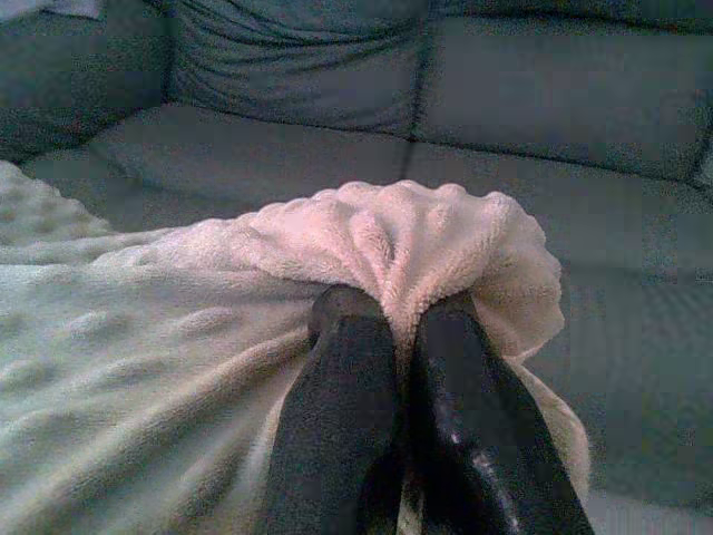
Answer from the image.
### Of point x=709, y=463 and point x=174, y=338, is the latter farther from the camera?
No.

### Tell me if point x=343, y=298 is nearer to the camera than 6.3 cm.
No.

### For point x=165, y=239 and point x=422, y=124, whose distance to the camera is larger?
Point x=422, y=124.

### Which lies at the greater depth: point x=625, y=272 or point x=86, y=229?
Point x=625, y=272.

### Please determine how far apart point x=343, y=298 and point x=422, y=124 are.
89.3 cm.

